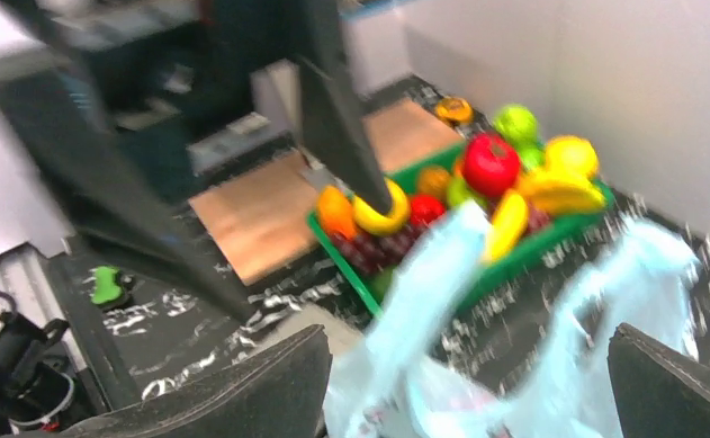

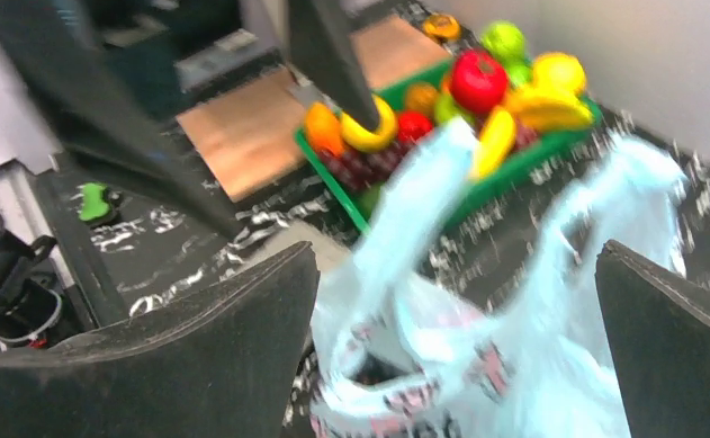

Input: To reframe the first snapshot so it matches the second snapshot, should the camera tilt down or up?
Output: down
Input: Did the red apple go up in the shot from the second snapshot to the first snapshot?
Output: no
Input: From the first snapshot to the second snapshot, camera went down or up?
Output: down
